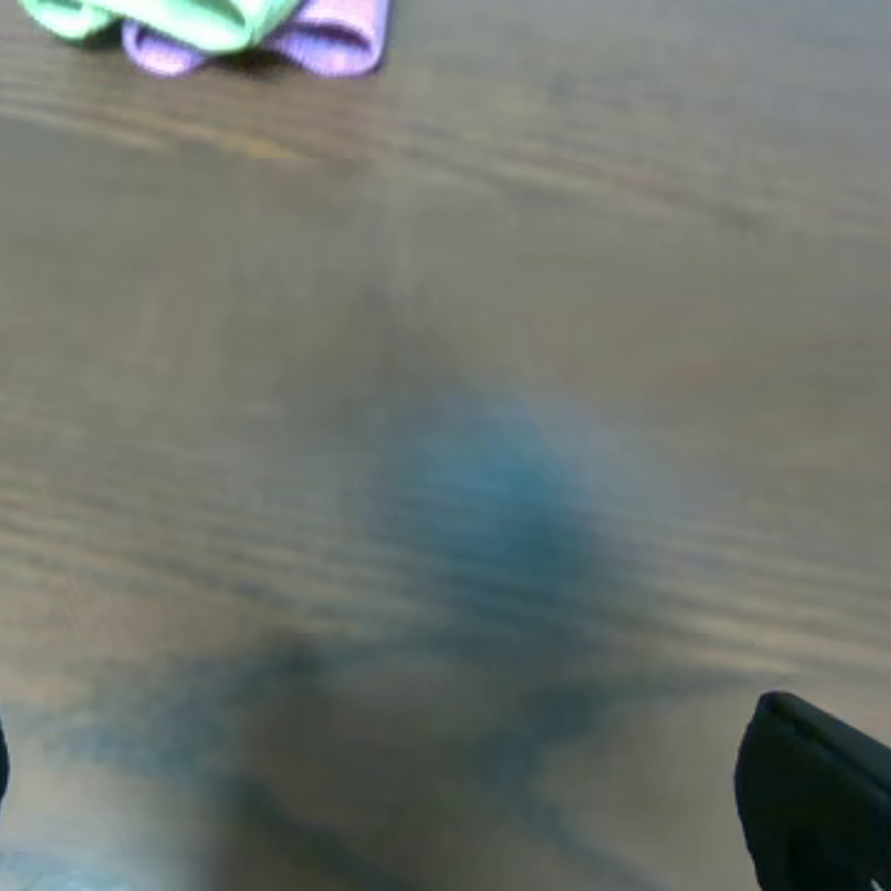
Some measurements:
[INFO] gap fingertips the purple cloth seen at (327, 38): 31.6 cm
